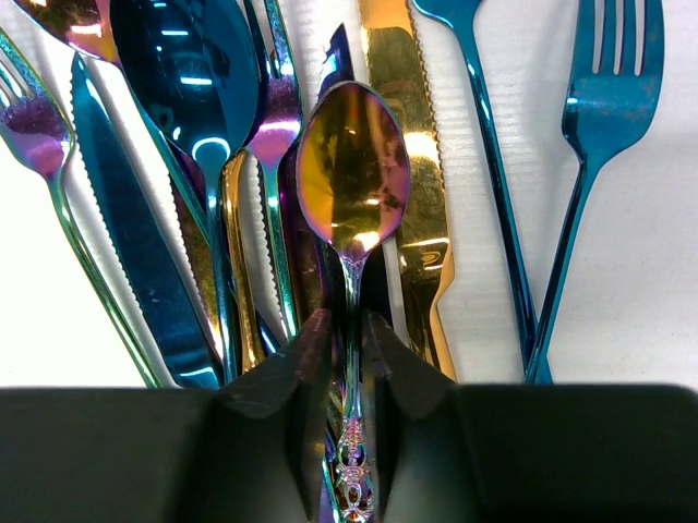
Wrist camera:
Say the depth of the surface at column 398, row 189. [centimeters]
~12.4cm
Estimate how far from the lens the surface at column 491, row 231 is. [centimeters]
~14.1cm
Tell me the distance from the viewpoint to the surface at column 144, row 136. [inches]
~5.5in
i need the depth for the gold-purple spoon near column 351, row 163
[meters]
~0.121m
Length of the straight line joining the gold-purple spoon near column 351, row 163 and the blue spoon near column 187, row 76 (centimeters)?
~4.9cm
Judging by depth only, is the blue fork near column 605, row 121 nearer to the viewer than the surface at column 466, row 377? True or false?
True
